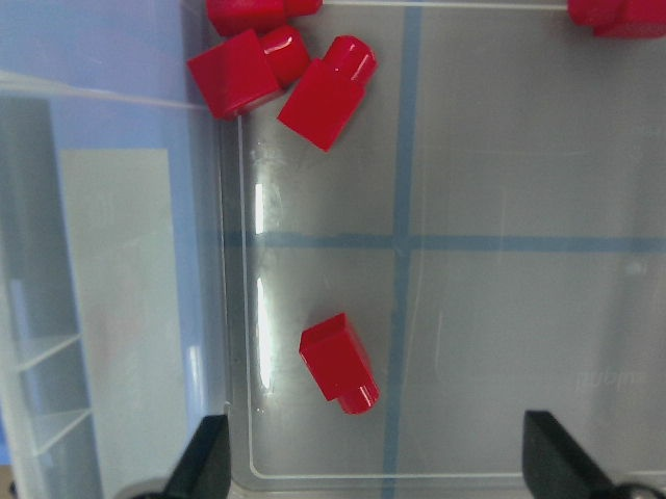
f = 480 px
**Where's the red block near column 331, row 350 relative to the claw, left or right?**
Left

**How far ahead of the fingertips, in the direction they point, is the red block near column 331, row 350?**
12.1 centimeters

